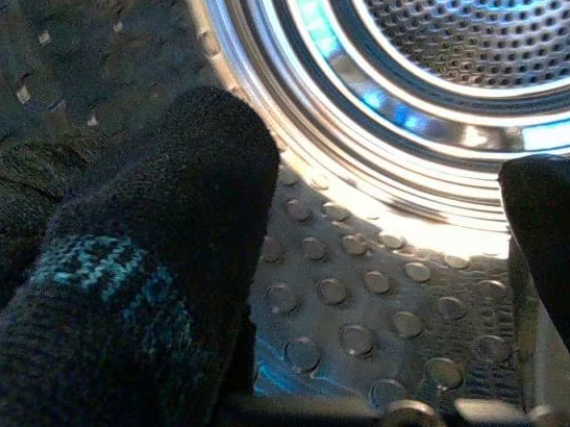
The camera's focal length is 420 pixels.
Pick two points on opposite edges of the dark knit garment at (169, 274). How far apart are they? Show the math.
Physical span ≈ 3.2 cm
Opposite edges: (42, 244), (248, 293)
Span in the image = √((248 - 42)² + (293 - 244)²) = 212 px
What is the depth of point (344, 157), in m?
0.456
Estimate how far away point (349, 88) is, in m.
0.465
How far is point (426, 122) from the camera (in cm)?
45.3
